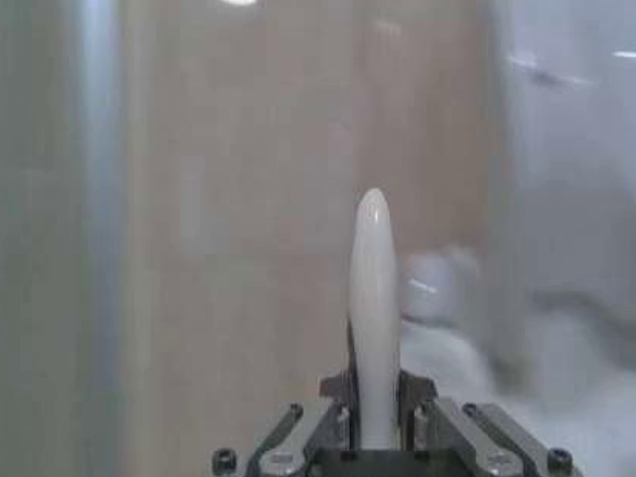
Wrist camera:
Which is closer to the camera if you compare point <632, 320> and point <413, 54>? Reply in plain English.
Pretty sure it's point <632, 320>.
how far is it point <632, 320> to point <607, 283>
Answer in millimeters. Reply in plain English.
That's roughly 45 mm.
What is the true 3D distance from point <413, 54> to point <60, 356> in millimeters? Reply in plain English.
That's roughly 513 mm.
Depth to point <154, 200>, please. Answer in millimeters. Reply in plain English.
Roughly 621 mm.
